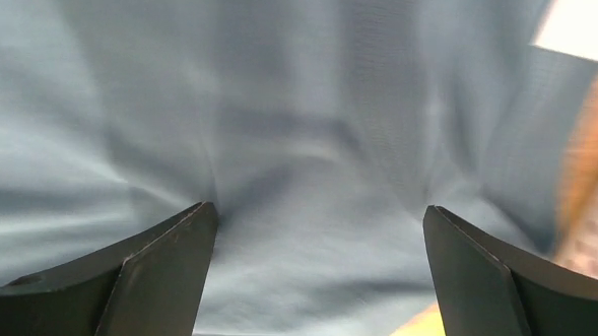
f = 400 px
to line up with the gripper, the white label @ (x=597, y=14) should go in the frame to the left.
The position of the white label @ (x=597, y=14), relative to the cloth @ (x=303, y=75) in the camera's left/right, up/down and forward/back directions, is 0.097 m to the right, 0.020 m up and 0.003 m back.
